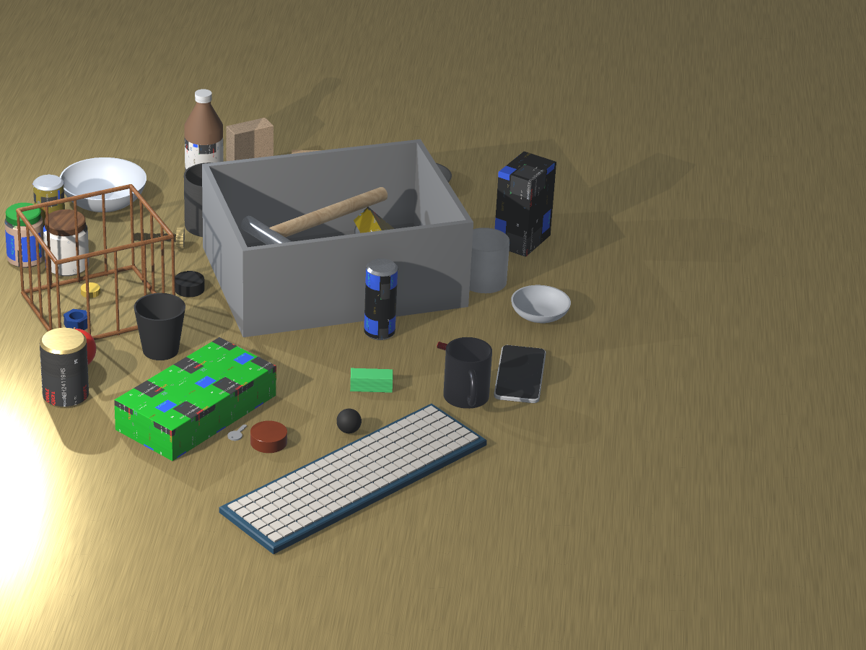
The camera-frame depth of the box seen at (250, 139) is 4.35 m.
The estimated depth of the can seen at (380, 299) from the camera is 3.89 m.
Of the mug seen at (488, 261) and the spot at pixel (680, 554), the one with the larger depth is the mug seen at (488, 261).
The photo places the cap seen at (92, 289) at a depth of 4.01 m.
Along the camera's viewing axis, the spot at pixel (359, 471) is 3.60 m out.
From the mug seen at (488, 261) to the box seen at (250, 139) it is 0.59 m.
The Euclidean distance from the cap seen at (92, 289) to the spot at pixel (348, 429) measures 0.60 m.
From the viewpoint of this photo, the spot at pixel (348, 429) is 3.69 m away.
